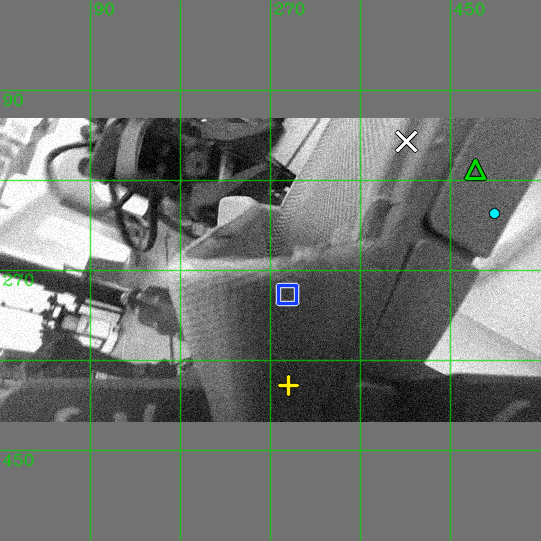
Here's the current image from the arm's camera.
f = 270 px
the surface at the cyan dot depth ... 6 cm
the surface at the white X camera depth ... 6 cm
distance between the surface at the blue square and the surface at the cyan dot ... 5 cm
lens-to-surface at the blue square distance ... 5 cm
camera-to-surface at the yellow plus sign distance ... 6 cm
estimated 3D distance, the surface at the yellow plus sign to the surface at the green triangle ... 6 cm
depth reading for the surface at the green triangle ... 6 cm
